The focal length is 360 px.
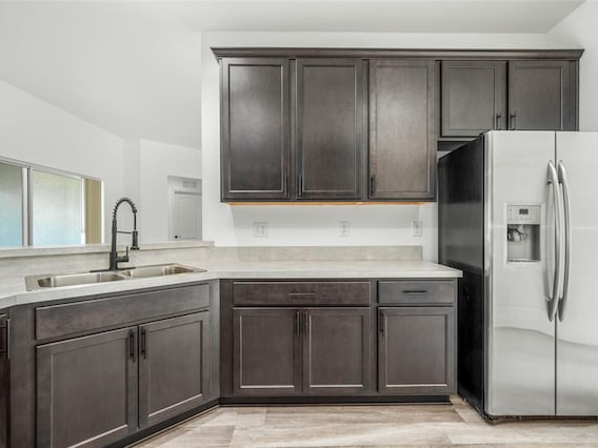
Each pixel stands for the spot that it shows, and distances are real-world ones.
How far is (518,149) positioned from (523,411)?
60.1 inches

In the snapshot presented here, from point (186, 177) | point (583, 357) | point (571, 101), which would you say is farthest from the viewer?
point (186, 177)

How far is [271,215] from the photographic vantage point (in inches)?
115

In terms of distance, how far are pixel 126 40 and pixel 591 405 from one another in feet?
13.5

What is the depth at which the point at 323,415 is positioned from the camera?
7.25 ft

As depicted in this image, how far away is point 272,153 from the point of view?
2.54 m

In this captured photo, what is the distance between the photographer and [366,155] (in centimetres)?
252

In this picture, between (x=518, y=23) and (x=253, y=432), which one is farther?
(x=518, y=23)

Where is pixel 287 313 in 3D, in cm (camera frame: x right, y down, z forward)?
(-7, 57, 227)

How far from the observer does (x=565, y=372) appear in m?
2.04

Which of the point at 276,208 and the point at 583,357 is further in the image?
the point at 276,208

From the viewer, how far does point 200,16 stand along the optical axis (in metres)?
2.67

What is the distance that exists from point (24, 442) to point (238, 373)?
1.06m

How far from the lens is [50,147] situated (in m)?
3.76

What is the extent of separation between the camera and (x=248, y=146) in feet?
8.35

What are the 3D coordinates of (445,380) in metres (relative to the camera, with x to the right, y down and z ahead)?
(0.93, 0.99, 2.24)

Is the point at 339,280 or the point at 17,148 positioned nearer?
the point at 339,280

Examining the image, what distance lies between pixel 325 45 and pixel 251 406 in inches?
107

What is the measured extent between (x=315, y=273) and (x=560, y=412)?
5.37ft

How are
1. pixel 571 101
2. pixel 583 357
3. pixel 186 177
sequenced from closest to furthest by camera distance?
pixel 583 357
pixel 571 101
pixel 186 177

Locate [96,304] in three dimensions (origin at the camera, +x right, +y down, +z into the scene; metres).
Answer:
(-0.99, 0.39, 1.78)

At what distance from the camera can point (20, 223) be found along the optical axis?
137 inches

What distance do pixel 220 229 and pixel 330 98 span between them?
1.32 metres
